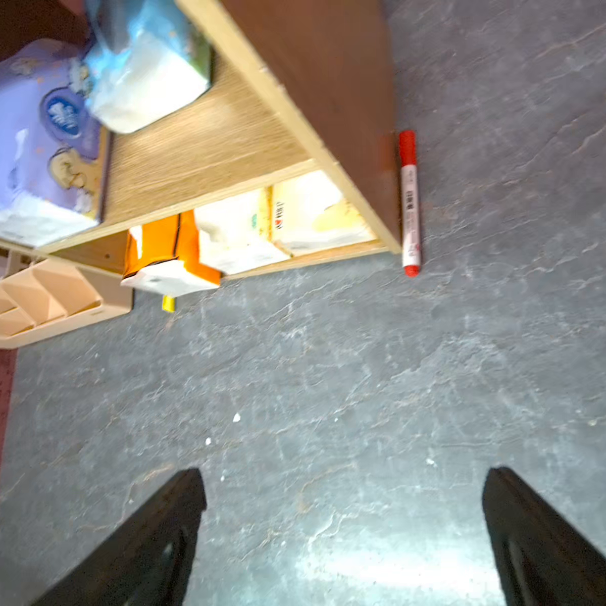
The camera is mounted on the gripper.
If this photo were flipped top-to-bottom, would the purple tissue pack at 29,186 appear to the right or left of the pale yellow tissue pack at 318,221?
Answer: left
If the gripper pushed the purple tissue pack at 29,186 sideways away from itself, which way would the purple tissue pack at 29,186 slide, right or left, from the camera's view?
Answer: left
